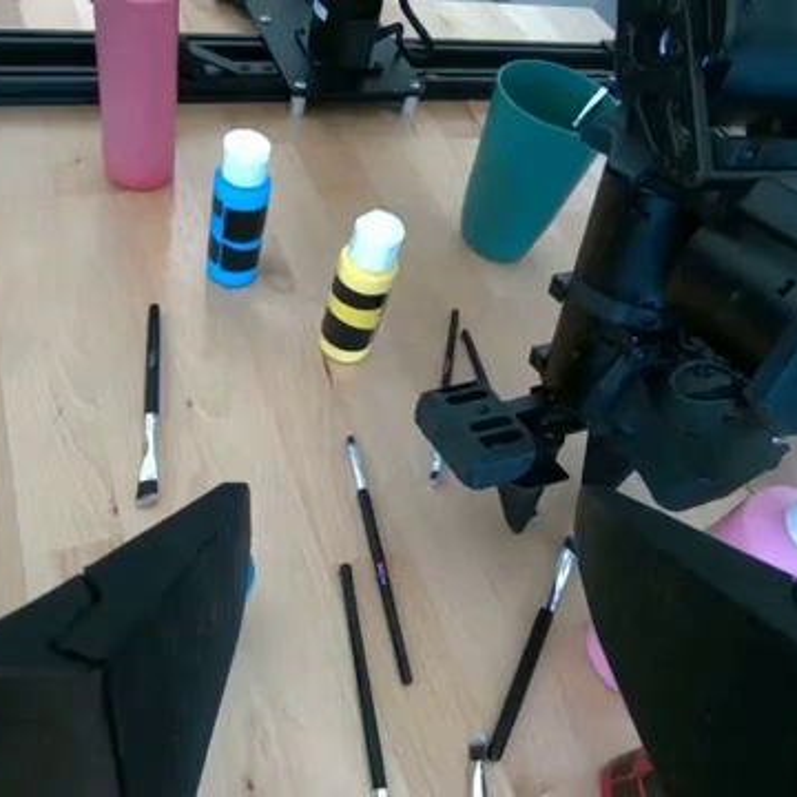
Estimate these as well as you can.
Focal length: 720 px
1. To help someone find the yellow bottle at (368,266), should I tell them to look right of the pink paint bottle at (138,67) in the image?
yes
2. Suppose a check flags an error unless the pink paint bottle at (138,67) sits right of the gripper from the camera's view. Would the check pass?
no
